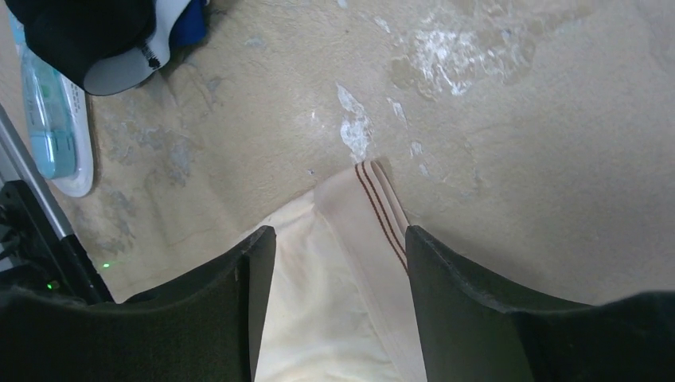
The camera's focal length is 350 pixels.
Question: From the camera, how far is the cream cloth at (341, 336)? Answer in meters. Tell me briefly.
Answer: 0.195 m, roughly.

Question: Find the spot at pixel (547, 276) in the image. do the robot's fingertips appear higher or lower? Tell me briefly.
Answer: In the image, the robot's fingertips appear higher than the spot at pixel (547, 276).

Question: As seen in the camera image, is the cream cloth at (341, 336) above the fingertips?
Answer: No.

